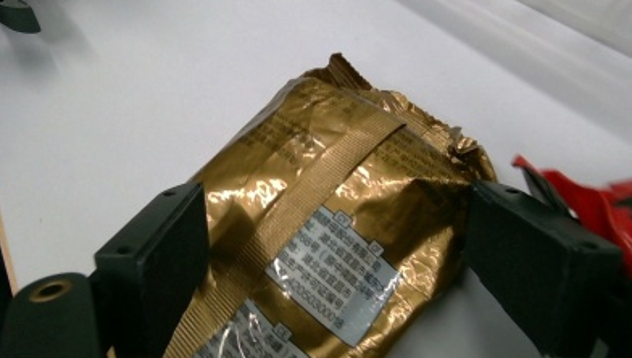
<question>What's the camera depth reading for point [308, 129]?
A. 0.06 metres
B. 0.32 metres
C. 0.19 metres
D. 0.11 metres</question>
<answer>D. 0.11 metres</answer>
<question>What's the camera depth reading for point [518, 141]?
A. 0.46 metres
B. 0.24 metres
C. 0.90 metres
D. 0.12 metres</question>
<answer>D. 0.12 metres</answer>
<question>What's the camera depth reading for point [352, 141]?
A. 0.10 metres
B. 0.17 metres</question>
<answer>A. 0.10 metres</answer>
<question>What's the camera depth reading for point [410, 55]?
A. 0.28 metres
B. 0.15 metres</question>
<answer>B. 0.15 metres</answer>
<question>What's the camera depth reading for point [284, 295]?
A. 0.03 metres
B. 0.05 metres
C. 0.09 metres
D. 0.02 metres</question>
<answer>C. 0.09 metres</answer>
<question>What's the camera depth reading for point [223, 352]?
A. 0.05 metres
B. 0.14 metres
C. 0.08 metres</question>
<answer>C. 0.08 metres</answer>
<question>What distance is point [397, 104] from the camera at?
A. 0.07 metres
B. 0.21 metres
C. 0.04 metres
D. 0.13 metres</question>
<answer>D. 0.13 metres</answer>
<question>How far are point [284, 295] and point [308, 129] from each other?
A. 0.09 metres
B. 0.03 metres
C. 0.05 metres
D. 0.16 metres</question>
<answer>C. 0.05 metres</answer>
